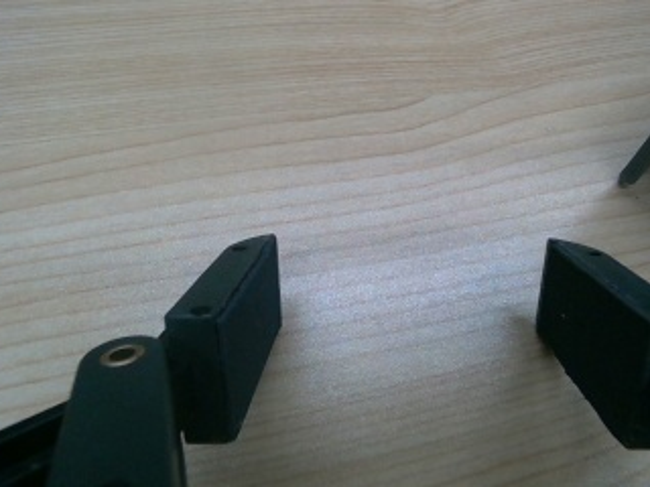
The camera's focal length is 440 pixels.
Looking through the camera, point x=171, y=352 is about 2.7 in away.
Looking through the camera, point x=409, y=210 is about 4.9 in away.
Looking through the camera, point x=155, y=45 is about 6.5 in away.
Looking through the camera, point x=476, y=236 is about 4.7 in away.
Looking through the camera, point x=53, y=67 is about 6.4 in away.
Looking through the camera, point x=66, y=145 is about 5.7 in away.
